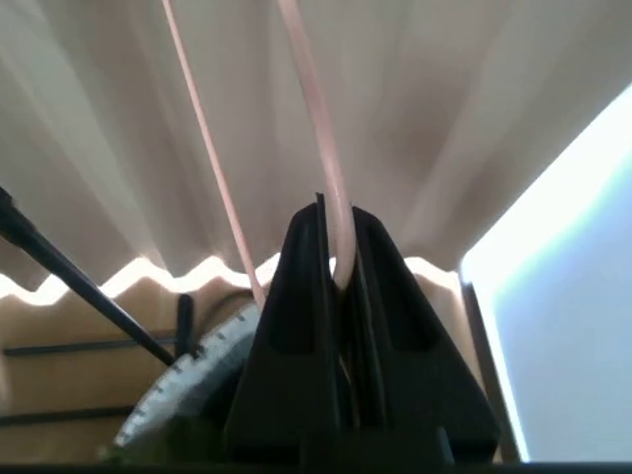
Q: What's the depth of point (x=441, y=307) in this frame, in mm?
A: approximately 1192mm
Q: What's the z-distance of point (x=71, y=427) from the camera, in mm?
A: approximately 986mm
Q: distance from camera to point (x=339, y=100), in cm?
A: approximately 63.5cm
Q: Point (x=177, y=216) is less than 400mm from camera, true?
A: no
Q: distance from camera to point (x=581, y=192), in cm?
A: approximately 76.1cm
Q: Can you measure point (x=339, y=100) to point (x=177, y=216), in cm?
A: approximately 43.3cm
